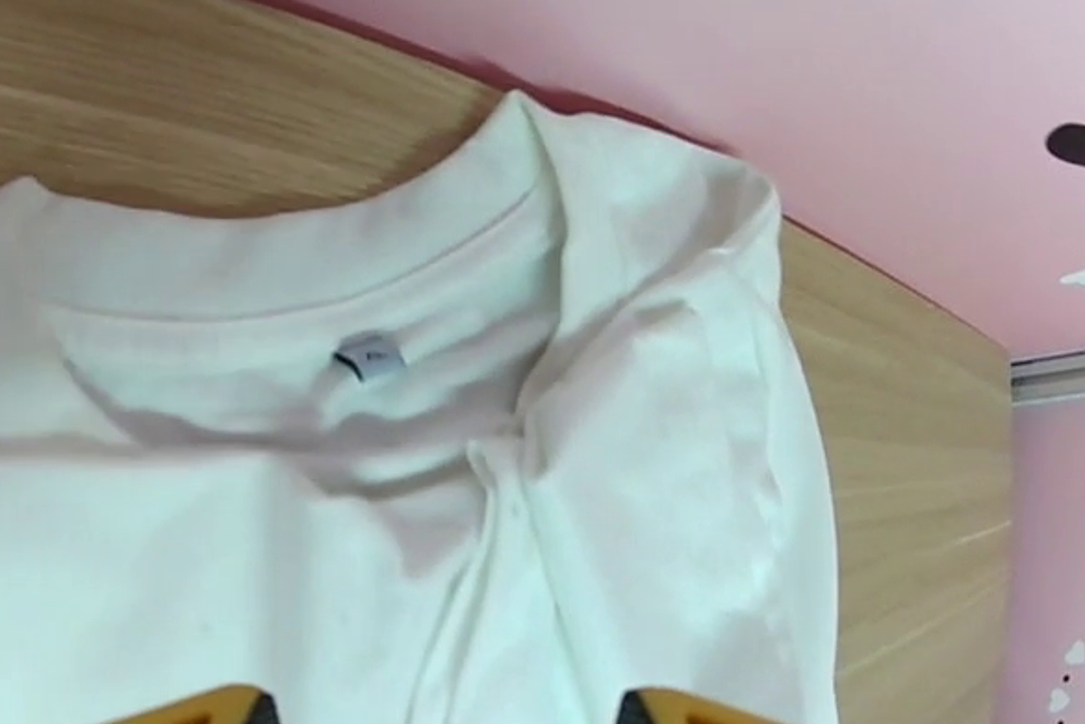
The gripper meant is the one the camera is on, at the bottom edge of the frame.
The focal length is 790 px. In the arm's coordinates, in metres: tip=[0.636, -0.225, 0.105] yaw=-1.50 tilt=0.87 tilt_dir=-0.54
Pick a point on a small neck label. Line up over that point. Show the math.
Small neck label: at (368, 362)
Where the gripper would land: (225, 620)
Error right in the image ≈ 0.035 m
Error up in the image ≈ 0.061 m
Image right, in the arm's axes = (cos(yaw), sin(yaw)) = (cos(-1.50), sin(-1.50)) = (0.071, -0.997)
Image up, in the arm's axes = (-sin(yaw), cos(yaw)) = (0.997, 0.071)
Move = error right × image right + error up × image up = 0.035 × (0.071, -0.997) + 0.061 × (0.997, 0.071) = (0.063, -0.031) m
Goal = tip + move = (0.636, -0.225) + (0.063, -0.031) = (0.699, -0.256) m
Length of the move = √(0.063² + (-0.031)²) = 0.070 m
Lined up before the move (within 0.02 m)? 0.070 ≥ 0.02, so no
